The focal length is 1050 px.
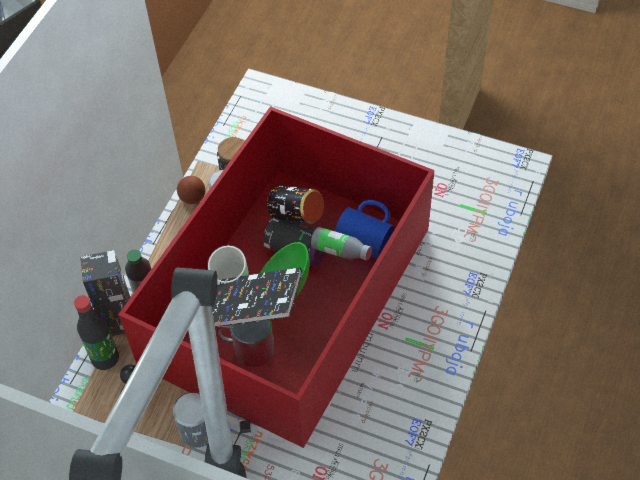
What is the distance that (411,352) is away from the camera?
221.8cm

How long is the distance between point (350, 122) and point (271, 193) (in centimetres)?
40.0

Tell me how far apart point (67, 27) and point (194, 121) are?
1.335 m

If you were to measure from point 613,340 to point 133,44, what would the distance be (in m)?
1.646

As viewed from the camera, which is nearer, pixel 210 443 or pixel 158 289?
pixel 210 443

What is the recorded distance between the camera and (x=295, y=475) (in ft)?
6.793

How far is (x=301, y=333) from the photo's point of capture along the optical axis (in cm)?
224.4

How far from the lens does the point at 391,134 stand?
2.556 metres

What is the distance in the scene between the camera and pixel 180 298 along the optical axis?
155.7cm

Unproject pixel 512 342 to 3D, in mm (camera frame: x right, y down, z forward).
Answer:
(579, 308, 3147)

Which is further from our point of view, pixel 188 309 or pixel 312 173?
pixel 312 173

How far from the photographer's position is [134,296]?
205.3 cm

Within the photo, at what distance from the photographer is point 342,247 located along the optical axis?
2.208 m

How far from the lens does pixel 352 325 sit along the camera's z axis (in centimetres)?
207.4

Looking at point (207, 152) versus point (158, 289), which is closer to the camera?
point (158, 289)

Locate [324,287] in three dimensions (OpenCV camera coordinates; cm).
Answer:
(1.0, 10.5, 230.8)

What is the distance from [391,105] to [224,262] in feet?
5.427
